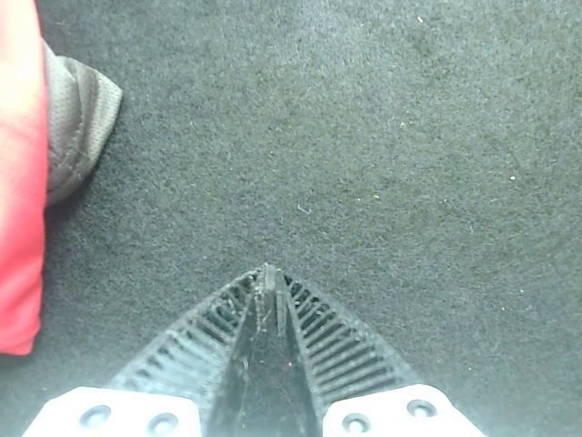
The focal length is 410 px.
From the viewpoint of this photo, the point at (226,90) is 15.5 cm away.
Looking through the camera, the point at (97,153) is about 15.3 cm away.
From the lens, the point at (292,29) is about 15.0 cm away.
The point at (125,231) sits 15.0 cm from the camera.
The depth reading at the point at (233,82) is 15.4 cm.
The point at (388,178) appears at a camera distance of 14.7 cm.
